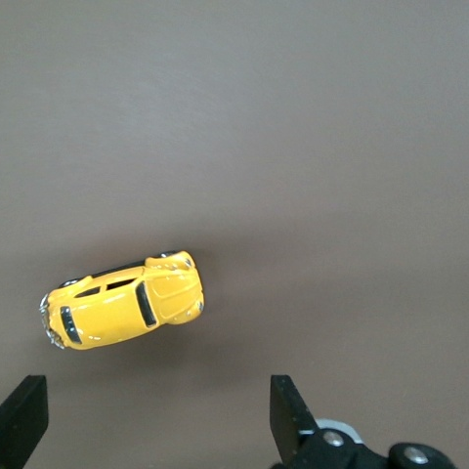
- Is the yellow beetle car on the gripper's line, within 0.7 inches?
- No
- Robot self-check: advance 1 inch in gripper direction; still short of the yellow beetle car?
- Yes
